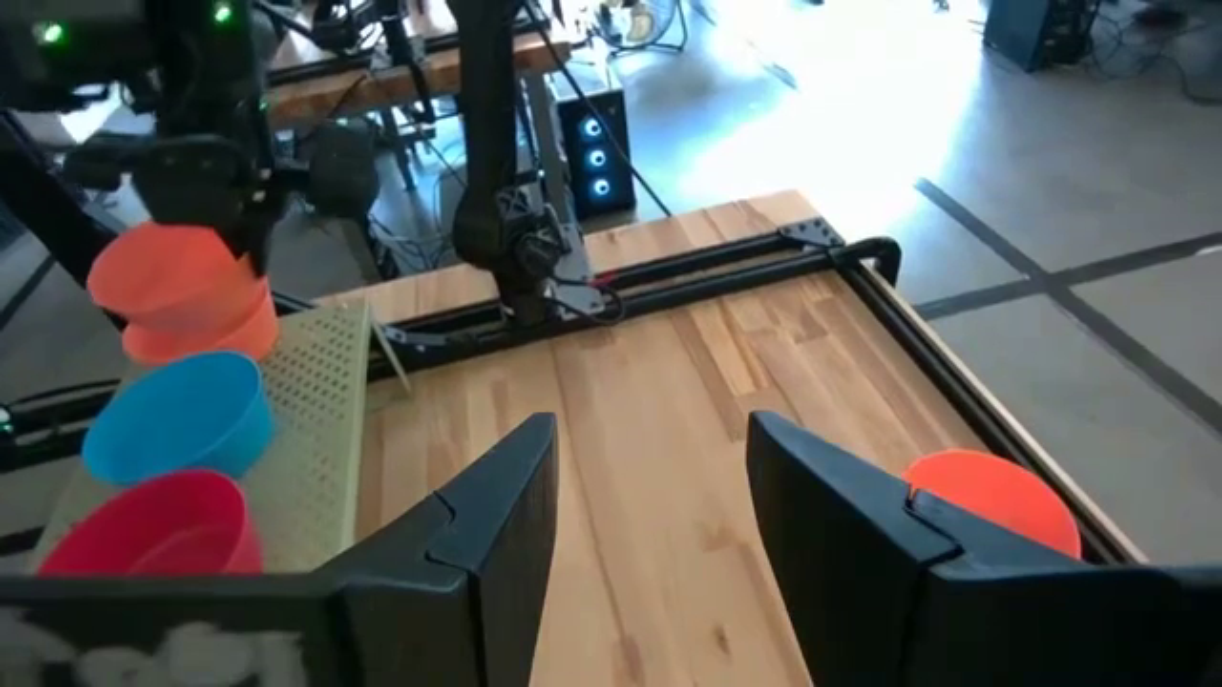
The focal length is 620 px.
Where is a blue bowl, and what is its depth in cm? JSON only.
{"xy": [188, 418], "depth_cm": 47.7}
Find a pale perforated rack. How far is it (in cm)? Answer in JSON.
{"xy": [298, 485], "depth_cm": 43.1}
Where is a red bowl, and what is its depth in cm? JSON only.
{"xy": [172, 531], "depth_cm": 40.0}
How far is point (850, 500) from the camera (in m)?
0.074
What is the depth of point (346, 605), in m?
0.034
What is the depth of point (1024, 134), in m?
2.558
